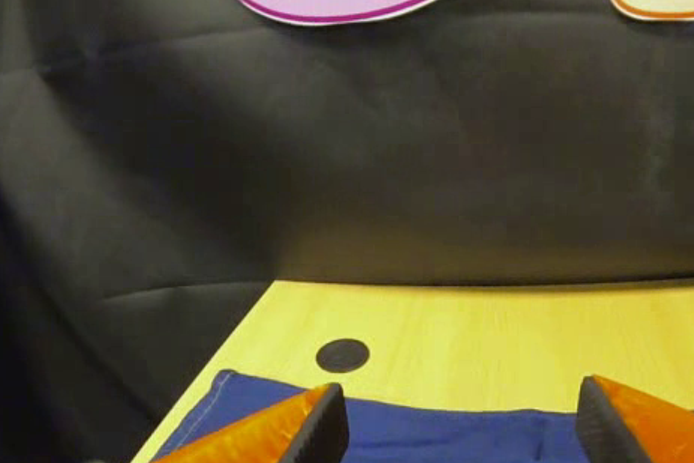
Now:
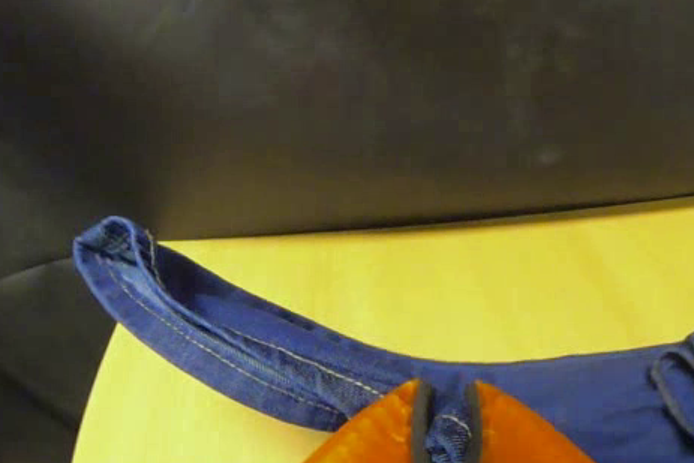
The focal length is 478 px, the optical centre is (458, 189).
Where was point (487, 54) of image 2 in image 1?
[570, 126]
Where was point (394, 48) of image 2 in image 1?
[483, 121]
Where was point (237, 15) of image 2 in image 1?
[344, 90]
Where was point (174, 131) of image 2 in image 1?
[292, 186]
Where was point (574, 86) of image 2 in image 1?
[659, 154]
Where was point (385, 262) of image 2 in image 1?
[472, 318]
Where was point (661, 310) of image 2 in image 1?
out of view
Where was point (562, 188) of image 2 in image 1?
[654, 256]
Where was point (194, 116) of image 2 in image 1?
[309, 174]
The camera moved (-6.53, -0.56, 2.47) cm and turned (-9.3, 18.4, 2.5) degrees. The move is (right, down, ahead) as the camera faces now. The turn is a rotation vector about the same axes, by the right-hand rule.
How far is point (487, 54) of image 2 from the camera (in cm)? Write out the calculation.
In image 1: (570, 126)
Lens distortion: too large to triangulate
Estimated depth ≈ 40.4 cm
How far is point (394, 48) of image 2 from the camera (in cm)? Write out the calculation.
In image 1: (483, 121)
Lens distortion: too large to triangulate
Estimated depth ≈ 38.0 cm
